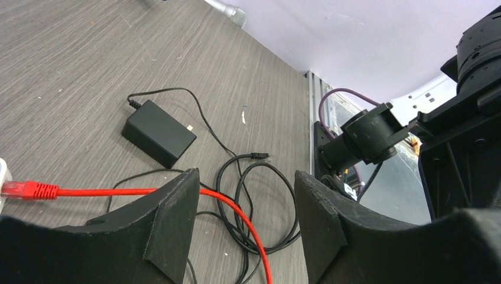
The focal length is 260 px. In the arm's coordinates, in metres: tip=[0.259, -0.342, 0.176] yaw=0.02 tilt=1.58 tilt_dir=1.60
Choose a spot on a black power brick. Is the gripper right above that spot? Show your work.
Black power brick: pixel (153, 131)
Where the gripper would land: (161, 251)
Gap right in the image ≈ -0.046 m
Gap up in the image ≈ 0.113 m
Image right, in the arm's axes = (cos(yaw), sin(yaw)) = (cos(0.02), sin(0.02)) = (1.000, 0.020)
Image up, in the arm's axes = (-sin(yaw), cos(yaw)) = (-0.020, 1.000)
Move = gap right * image right + gap up * image up = -0.046 * (1.000, 0.020) + 0.113 * (-0.020, 1.000) = (-0.048, 0.112) m
Goal = tip + move = (0.259, -0.342) + (-0.048, 0.112) = (0.211, -0.230) m
Distance to move = sqrt((-0.048)^2 + 0.112^2) = 0.122 m
Lined up (within 0.02 m)? 0.122 >= 0.02, so no
